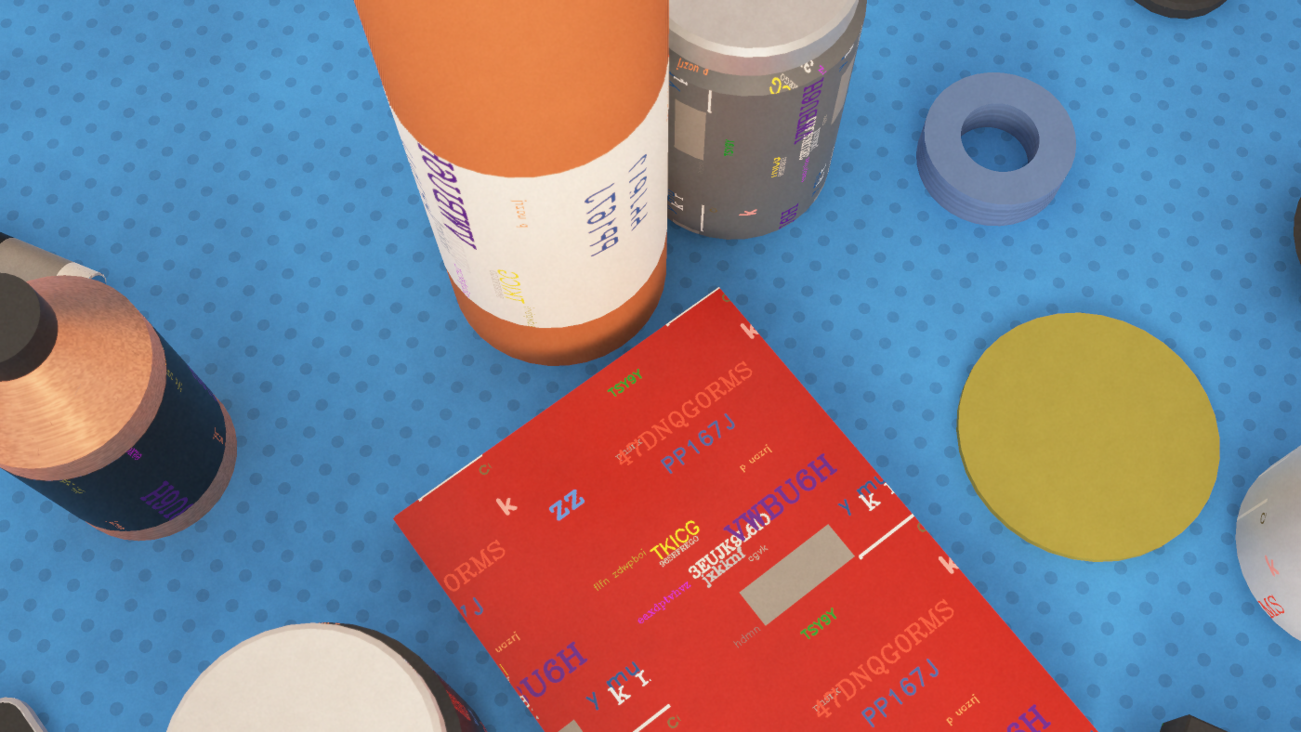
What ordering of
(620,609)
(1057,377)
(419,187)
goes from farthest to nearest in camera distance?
1. (1057,377)
2. (620,609)
3. (419,187)

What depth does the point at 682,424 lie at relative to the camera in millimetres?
513

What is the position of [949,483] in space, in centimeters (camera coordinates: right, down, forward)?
(11.5, 4.5, 53.0)

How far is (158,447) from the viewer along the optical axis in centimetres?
46.5

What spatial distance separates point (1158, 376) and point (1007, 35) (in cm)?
16.6

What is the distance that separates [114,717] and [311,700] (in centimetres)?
15.6

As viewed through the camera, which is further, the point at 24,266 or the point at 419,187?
the point at 24,266

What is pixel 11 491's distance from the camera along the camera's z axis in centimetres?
53.1

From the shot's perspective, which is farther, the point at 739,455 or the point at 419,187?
the point at 739,455

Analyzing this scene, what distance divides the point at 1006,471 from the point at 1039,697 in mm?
90

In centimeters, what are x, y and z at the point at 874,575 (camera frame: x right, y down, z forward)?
(8.0, 7.5, 49.2)

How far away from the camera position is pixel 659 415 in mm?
514

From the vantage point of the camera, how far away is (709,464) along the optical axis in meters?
0.51

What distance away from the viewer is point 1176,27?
0.60 m

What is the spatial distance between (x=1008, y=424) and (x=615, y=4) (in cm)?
26.6

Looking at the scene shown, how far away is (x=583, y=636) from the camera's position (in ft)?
1.59

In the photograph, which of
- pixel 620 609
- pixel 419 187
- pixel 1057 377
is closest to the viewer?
pixel 419 187

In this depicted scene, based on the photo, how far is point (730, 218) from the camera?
1.783 ft

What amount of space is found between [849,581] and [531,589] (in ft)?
0.37

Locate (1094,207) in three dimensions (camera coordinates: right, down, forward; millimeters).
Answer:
(184, -66, 572)

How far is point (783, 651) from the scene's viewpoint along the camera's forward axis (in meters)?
0.48

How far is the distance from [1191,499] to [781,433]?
16.0 centimetres
